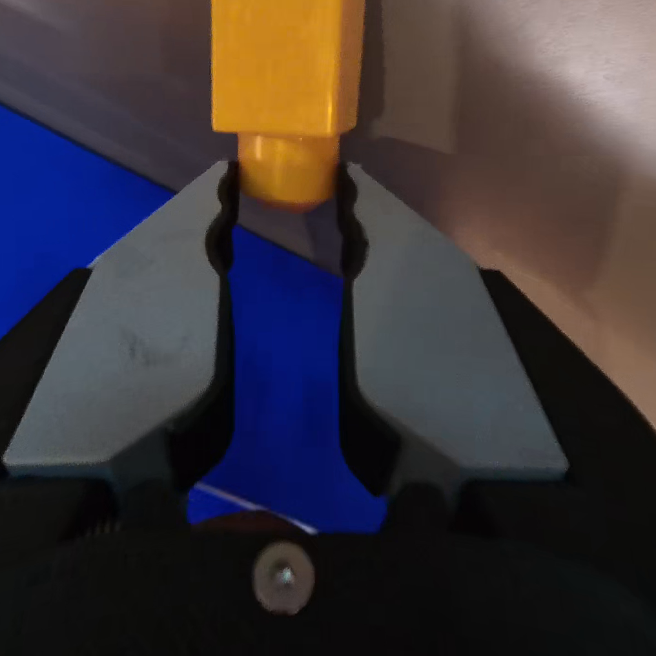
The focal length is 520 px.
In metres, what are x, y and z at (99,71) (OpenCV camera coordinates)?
(-0.078, -0.086, 0.155)

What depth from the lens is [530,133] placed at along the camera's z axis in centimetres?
15.8

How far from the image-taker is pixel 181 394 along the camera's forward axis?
0.243 ft

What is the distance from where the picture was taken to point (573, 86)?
0.144 meters

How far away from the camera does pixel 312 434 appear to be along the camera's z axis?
0.169 meters

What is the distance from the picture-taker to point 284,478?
6.08 inches

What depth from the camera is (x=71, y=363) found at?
0.076 m

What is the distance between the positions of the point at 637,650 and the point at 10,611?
5.6 centimetres

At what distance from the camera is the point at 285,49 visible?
0.318 feet

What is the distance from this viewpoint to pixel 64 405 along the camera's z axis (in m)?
0.072

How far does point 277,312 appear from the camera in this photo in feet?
0.622

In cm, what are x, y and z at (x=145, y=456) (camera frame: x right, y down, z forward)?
(-2.3, 1.5, 6.9)

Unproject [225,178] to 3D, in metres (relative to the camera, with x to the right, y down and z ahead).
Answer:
(-0.024, -0.036, 0.115)
